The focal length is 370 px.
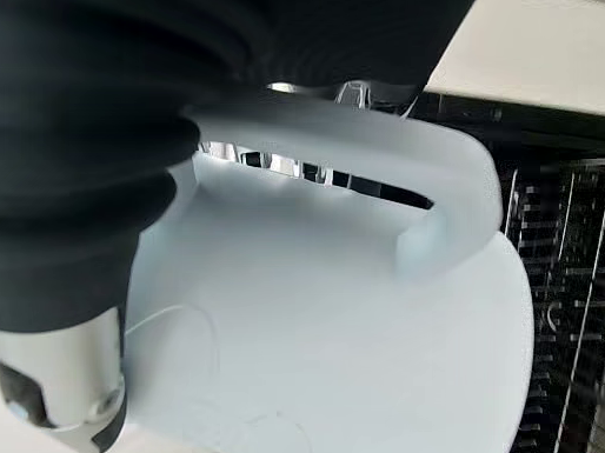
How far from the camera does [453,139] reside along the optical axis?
0.068 m

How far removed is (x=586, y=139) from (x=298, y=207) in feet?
1.233

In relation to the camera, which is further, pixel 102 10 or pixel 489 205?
pixel 489 205

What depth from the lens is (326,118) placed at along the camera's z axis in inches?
2.54

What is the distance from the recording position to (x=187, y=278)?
0.098 meters

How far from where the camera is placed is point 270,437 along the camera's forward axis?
100 mm

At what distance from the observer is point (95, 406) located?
7.5cm

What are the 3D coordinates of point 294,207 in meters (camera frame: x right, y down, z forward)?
(-0.002, -0.005, 0.108)

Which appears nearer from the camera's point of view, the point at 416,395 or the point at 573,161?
the point at 416,395

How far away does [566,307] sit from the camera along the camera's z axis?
0.410 metres

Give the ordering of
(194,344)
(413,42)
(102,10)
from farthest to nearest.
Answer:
1. (194,344)
2. (413,42)
3. (102,10)

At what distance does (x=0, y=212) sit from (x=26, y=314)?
19 mm

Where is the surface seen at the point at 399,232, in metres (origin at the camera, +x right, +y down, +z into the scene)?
(0.026, 0.002, 0.104)

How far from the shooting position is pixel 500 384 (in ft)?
0.333

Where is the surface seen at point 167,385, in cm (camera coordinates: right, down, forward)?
(-3.6, 4.3, 9.6)

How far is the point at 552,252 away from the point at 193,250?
1.322ft

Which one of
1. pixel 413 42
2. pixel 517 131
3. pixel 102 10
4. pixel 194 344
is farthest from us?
pixel 517 131

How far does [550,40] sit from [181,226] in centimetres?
36.7

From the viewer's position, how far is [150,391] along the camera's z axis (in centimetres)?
9.6

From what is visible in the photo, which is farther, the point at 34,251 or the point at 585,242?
the point at 585,242

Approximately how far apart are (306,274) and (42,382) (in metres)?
0.061

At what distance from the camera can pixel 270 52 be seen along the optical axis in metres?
0.064

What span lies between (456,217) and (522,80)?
0.322 m
